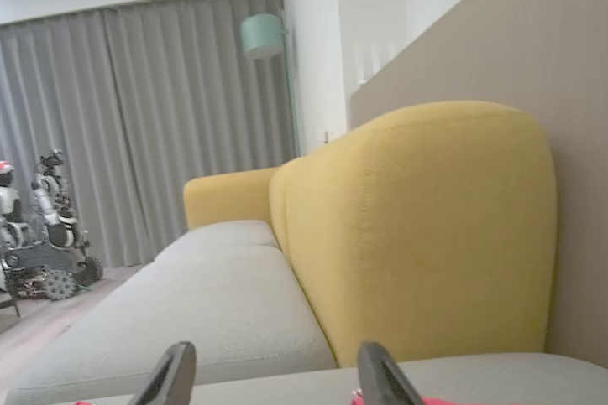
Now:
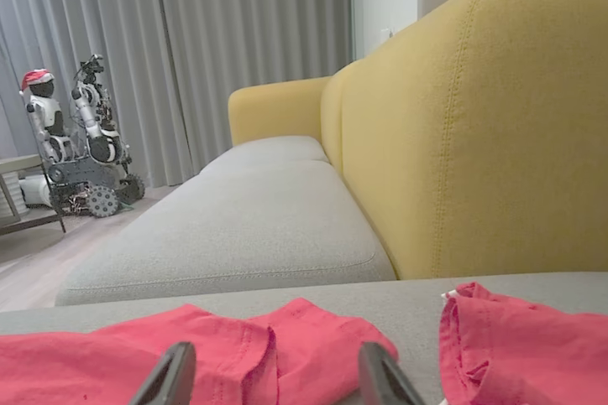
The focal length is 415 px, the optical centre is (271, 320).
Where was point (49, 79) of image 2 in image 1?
[8, 170]
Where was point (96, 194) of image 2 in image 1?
[52, 277]
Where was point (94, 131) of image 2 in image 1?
[52, 218]
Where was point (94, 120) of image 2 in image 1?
[53, 208]
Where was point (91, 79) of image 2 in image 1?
[50, 171]
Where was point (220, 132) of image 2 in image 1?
[177, 214]
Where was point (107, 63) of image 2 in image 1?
[66, 156]
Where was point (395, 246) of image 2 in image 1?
[331, 331]
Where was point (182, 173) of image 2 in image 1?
[140, 254]
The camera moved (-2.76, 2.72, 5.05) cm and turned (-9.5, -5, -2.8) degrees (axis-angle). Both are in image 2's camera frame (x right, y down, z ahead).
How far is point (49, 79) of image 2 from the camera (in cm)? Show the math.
Match in image 1: (8, 170)
Lens distortion: small
With the camera's turn undone = (8, 170) rotated by (9.5, 5, 2.8) degrees = (47, 84)
Shift in y = 84 − 79 = 5 px, too small to triangulate
Depth by eye ≈ 308.8 cm
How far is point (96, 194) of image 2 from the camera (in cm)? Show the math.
Match in image 1: (52, 277)
Lens distortion: small
With the camera's turn undone = (52, 277) rotated by (9.5, 5, 2.8) degrees = (94, 199)
Shift in y = 199 − 194 = 5 px, too small to triangulate
Depth by eye ≈ 272.2 cm
